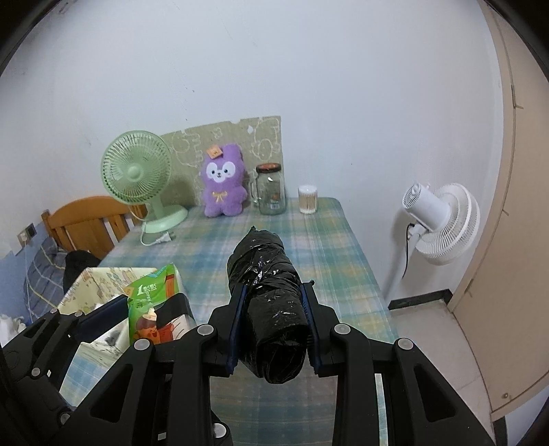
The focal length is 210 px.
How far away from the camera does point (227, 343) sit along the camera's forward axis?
0.241ft

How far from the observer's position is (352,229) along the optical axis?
2.541 ft

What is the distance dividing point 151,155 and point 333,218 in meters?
0.532

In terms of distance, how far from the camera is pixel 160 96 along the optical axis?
0.523 m

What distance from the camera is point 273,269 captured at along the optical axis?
120mm

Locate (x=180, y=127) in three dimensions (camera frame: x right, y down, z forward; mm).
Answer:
(-307, -362, 590)

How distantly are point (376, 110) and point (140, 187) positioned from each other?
0.759 metres

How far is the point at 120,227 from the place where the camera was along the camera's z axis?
0.774 m

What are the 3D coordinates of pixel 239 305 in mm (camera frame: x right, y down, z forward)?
(-16, 34, 98)

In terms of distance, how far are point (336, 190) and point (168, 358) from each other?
716mm

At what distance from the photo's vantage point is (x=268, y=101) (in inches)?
21.70

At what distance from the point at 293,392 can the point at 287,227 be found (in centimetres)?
40.6

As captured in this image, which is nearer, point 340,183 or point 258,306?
point 258,306

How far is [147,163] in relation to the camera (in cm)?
47.3

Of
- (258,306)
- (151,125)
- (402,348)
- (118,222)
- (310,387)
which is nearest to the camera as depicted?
(402,348)

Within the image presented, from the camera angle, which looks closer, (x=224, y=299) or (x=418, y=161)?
(x=224, y=299)

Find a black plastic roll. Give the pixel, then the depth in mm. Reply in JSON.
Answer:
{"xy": [268, 295], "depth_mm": 95}

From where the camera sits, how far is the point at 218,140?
62.1 cm
